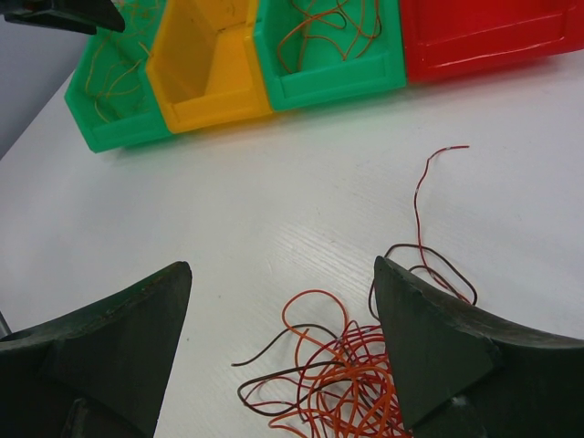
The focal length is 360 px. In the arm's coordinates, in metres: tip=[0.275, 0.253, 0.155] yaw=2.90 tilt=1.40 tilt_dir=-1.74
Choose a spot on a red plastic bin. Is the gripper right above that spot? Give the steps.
Red plastic bin: pixel (453, 36)
Going straight down, the gripper lands at: (357, 331)
Offset right in the image ≈ 0.105 m
Offset up in the image ≈ 0.195 m
Image right, in the arm's axes = (cos(yaw), sin(yaw)) = (cos(2.90), sin(2.90)) = (-0.971, 0.239)
Image up, in the arm's axes = (-sin(yaw), cos(yaw)) = (-0.239, -0.971)
Move = offset right × image right + offset up × image up = 0.105 × (-0.971, 0.239) + 0.195 × (-0.239, -0.971) = (-0.149, -0.164) m
Goal = tip + move = (0.275, 0.253) + (-0.149, -0.164) = (0.126, 0.089) m
Distance to move = √((-0.149)² + (-0.164)²) = 0.222 m
Lined up (within 0.02 m)? 0.222 ≥ 0.02, so no
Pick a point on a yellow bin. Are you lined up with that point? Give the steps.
Yellow bin: pixel (203, 70)
Going straight down, the gripper lands at: (357, 331)
Offset right in the image ≈ -0.150 m
Offset up in the image ≈ 0.310 m
Image right, in the arm's axes = (cos(yaw), sin(yaw)) = (cos(2.90), sin(2.90)) = (-0.971, 0.239)
Image up, in the arm's axes = (-sin(yaw), cos(yaw)) = (-0.239, -0.971)
Move = offset right × image right + offset up × image up = -0.150 × (-0.971, 0.239) + 0.310 × (-0.239, -0.971) = (0.072, -0.337) m
Goal = tip + move = (0.275, 0.253) + (0.072, -0.337) = (0.347, -0.084) m
Distance to move = √(0.072² + (-0.337)²) = 0.345 m
Lined up (within 0.02 m)? 0.345 ≥ 0.02, so no
